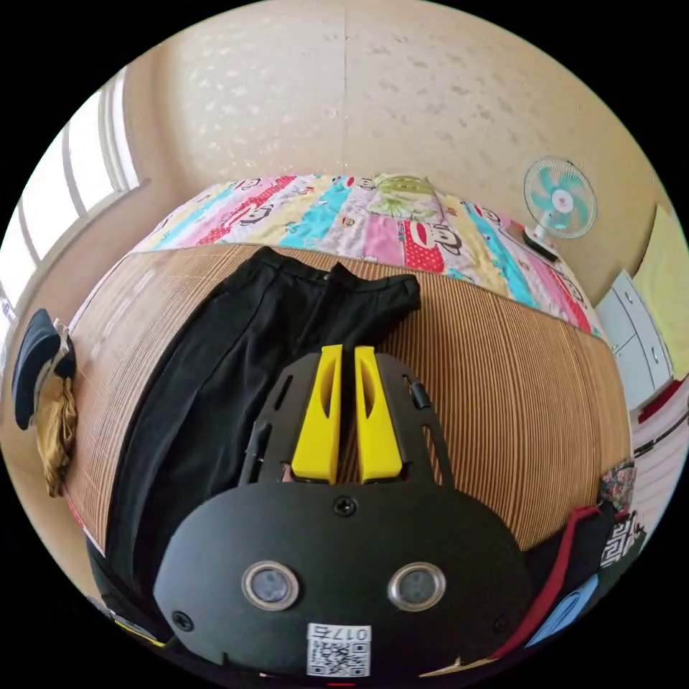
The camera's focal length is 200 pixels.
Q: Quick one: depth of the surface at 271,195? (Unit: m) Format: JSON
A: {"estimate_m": 0.711}
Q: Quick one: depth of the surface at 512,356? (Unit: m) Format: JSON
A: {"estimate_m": 0.336}
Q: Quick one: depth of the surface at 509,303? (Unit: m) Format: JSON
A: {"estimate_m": 0.419}
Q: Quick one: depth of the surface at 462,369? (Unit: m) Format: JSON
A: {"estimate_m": 0.318}
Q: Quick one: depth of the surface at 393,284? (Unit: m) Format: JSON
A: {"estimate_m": 0.361}
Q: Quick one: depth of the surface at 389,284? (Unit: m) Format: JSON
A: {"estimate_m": 0.363}
